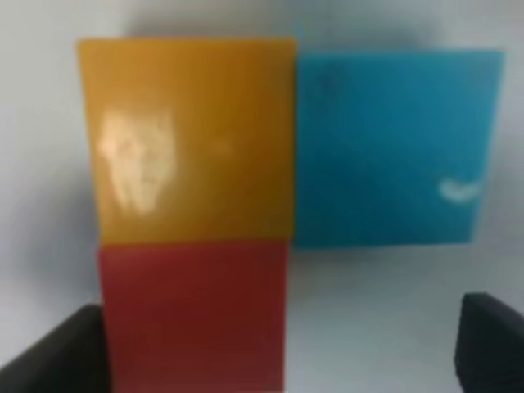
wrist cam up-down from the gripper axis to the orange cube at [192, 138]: 2 in up
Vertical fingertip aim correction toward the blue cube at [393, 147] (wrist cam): up
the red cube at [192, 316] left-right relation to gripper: left
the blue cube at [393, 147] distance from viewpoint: 4 in
